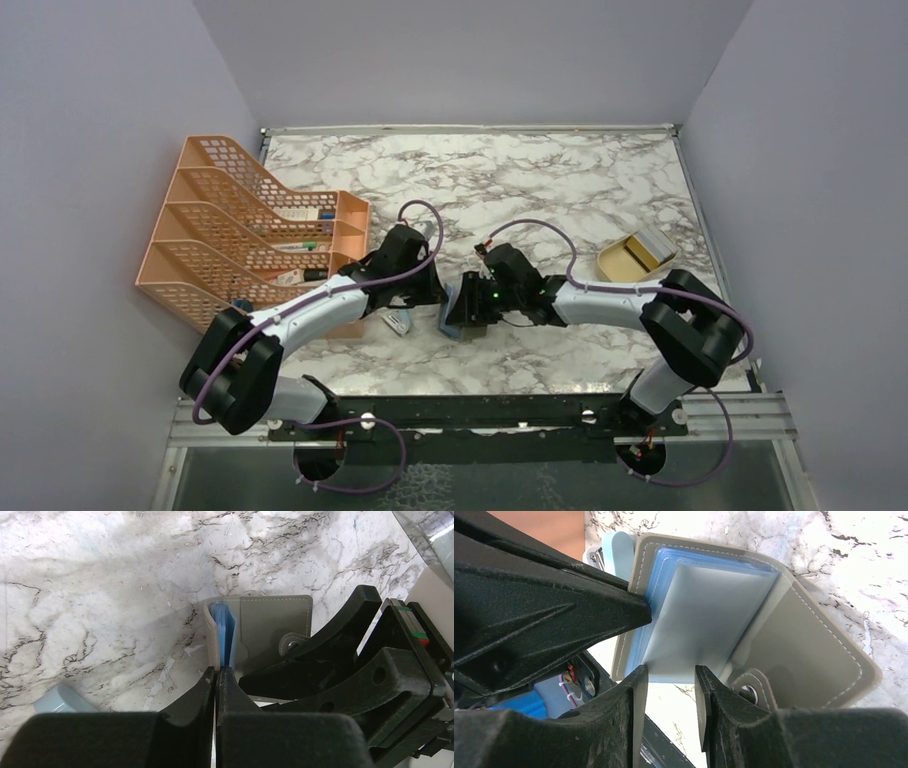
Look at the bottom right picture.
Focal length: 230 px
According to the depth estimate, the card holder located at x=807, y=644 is 10.3 cm from the camera.
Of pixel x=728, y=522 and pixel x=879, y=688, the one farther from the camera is pixel x=728, y=522.
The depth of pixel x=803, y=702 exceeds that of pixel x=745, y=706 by 2.2 cm.
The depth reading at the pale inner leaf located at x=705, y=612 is 12.2 cm.
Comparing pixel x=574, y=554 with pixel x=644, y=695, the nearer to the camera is pixel x=644, y=695.
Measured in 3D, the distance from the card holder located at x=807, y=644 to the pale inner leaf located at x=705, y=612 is 5.0 cm.
